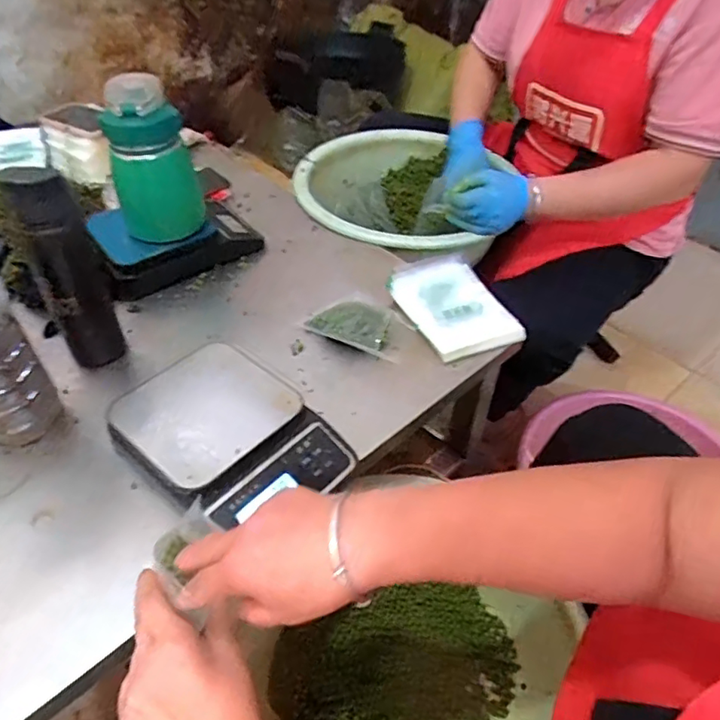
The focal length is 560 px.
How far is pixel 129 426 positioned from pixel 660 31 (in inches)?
31.19

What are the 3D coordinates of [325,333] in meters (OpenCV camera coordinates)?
(-0.042, -0.032, 0.677)

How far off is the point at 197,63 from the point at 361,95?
70.5cm

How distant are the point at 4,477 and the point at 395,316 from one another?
0.446 m

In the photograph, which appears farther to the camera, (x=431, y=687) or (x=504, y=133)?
(x=504, y=133)

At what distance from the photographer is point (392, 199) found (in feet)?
3.509

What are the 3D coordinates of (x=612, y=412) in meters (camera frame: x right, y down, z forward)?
(0.270, 0.056, 0.598)

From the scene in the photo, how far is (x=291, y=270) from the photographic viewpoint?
77.9 centimetres

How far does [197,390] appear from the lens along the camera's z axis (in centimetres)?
55.9

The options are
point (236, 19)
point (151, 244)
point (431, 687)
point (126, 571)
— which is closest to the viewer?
point (126, 571)

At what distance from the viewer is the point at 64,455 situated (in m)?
0.563

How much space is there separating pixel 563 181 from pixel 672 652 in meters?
0.624

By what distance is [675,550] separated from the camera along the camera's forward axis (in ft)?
1.035

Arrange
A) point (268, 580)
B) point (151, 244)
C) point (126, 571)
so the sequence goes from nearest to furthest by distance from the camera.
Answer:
point (268, 580)
point (126, 571)
point (151, 244)

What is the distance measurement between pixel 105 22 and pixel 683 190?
180.6cm

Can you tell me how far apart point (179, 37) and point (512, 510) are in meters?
2.183

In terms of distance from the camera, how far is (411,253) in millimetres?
834

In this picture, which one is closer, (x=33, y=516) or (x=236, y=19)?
(x=33, y=516)

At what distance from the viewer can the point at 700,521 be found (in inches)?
11.93

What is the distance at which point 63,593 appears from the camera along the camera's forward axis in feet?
1.529

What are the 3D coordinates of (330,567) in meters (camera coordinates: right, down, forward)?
(-0.017, 0.115, 0.307)

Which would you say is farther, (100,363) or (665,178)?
(665,178)

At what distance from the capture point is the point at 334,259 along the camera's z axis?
0.793 m
